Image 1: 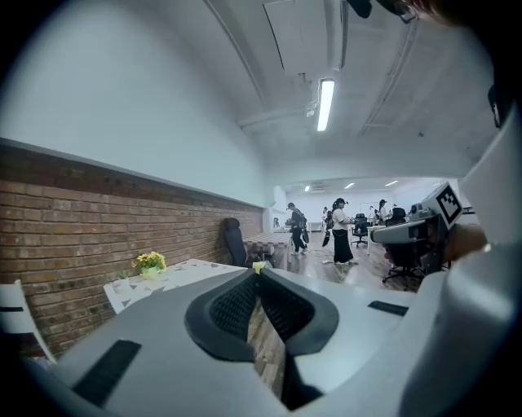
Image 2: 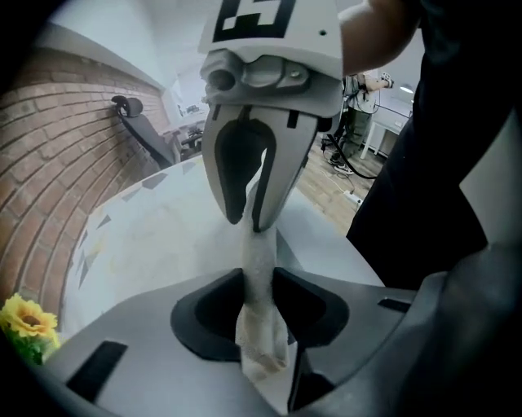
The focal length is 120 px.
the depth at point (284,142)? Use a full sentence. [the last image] Point (284,142) lies at roughly 7 cm from the camera.
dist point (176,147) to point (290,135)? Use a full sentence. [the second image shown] The distance from point (176,147) to point (290,135) is 131 cm.
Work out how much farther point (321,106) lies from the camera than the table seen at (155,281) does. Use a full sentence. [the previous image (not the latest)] Along the optical axis, point (321,106) is offset behind the table seen at (155,281) by 92 cm.
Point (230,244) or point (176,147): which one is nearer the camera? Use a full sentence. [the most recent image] In the comparison between point (230,244) and point (176,147), the closer to the camera is point (230,244).
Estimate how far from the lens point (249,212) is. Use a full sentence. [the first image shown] From the look of it, point (249,212) is 258 cm from the camera.
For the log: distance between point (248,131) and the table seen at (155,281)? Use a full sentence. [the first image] A straight line from point (248,131) to the table seen at (155,281) would be 277 cm long.
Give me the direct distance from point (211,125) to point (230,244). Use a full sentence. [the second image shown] From point (211,125) to point (230,244) it is 13 cm.
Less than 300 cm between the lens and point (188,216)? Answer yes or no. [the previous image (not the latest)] yes
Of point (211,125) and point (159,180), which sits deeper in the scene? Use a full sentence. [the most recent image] Of point (211,125) and point (159,180), the one sitting further away is point (159,180).
